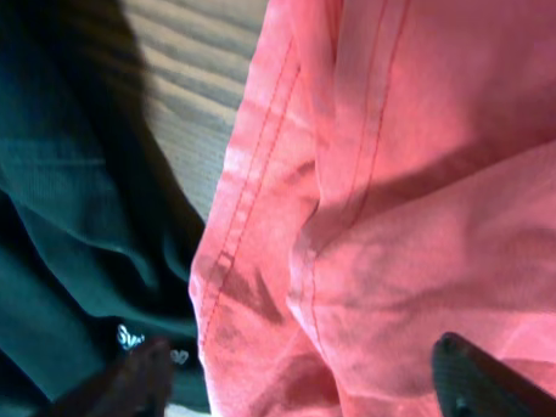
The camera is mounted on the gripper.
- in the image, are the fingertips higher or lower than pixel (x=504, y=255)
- lower
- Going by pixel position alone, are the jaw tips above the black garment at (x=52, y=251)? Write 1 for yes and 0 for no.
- 0
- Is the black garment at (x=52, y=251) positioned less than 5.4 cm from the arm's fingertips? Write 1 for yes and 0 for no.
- 0
